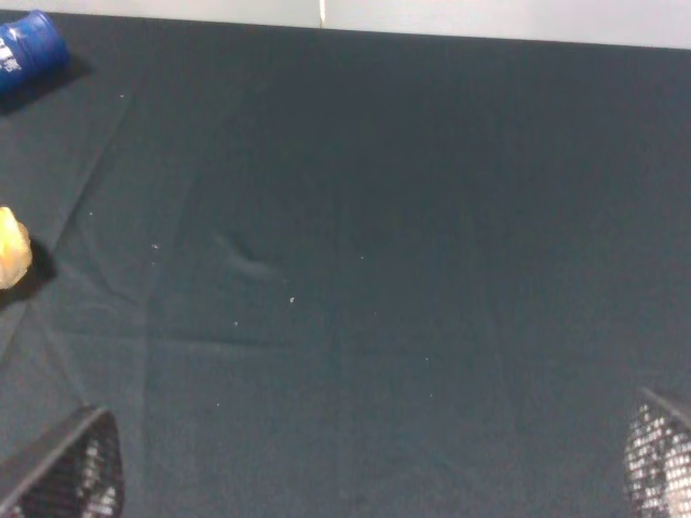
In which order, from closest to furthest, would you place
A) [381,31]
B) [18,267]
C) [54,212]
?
1. [18,267]
2. [54,212]
3. [381,31]

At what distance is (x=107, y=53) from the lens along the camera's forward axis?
62.6cm

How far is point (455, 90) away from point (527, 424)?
329mm

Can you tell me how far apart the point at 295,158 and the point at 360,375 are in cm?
20.7

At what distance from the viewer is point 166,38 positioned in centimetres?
64.4

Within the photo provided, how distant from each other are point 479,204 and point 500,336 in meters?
0.121

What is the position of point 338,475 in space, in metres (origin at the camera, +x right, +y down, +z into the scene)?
(-0.005, 0.122, 0.374)

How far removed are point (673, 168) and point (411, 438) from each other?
0.328 m

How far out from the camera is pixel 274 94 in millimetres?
593

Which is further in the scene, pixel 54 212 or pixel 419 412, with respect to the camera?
pixel 54 212

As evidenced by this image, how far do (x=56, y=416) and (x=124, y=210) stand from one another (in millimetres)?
167

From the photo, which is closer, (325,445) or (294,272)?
(325,445)

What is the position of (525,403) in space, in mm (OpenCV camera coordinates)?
(109, 88, 405)

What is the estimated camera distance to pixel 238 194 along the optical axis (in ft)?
1.678

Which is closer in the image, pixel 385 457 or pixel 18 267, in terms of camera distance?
pixel 385 457

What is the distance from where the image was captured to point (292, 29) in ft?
2.163

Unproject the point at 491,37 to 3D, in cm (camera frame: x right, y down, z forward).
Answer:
(14.4, -22.2, 66.0)

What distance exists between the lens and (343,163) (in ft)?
1.765

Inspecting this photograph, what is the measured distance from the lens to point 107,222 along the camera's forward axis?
48.9 cm

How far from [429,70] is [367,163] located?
0.143 m

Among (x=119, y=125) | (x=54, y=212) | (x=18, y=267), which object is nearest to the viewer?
(x=18, y=267)

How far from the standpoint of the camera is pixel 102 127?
55.7 cm

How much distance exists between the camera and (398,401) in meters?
0.403
